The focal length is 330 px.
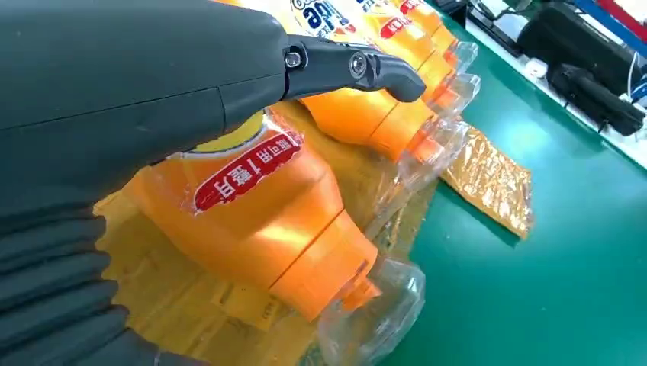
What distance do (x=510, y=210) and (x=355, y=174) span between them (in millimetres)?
135

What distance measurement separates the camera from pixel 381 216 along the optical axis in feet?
0.684

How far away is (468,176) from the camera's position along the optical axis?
0.843 ft

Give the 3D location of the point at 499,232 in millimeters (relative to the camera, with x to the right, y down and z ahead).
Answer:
(127, 36, 242)

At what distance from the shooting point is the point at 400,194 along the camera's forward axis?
221mm

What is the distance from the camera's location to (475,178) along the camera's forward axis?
0.260 m

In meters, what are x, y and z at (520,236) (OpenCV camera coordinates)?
(0.147, 0.039, 0.248)

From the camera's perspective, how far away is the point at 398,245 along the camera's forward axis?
0.667 feet

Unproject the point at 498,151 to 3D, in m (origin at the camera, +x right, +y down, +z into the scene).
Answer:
(0.153, -0.030, 0.292)

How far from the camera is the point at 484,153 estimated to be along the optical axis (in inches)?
11.04

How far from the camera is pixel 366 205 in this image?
0.207 metres

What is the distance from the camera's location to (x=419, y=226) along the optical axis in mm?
218

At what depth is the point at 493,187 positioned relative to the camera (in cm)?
26.2
